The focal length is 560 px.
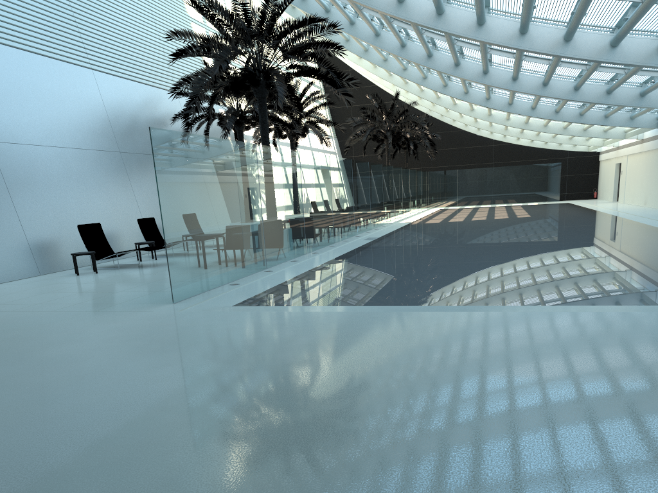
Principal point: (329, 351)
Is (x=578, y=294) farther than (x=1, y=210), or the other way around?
(x=1, y=210)

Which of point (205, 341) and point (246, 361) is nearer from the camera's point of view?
point (246, 361)

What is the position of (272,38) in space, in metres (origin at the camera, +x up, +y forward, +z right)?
(8.08, 14.47, -1.45)

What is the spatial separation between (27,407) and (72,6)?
17453 mm

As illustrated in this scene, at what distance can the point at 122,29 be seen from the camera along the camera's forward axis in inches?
761

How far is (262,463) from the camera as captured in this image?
3.40 meters

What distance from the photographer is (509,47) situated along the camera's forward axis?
1254cm

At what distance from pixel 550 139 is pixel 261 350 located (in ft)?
112

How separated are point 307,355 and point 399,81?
28732 millimetres

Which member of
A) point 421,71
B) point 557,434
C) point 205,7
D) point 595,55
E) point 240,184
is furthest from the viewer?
point 421,71

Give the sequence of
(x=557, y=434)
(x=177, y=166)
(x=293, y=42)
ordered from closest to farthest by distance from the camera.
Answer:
(x=557, y=434) < (x=177, y=166) < (x=293, y=42)

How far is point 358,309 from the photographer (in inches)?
307

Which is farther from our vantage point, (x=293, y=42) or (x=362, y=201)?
(x=362, y=201)

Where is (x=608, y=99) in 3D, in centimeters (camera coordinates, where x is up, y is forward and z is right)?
(780, 1741, 870)

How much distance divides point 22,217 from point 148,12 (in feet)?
39.7

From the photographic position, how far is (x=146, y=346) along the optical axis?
6.38m

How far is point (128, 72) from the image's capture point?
63.0 feet

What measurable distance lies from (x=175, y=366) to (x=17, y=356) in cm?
211

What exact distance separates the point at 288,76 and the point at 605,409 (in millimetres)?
13399

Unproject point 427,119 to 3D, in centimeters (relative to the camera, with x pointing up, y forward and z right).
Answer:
(1731, 4194, 738)

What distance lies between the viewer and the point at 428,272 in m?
10.9

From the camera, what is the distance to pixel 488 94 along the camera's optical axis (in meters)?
22.3

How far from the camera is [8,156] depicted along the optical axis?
13.7 meters
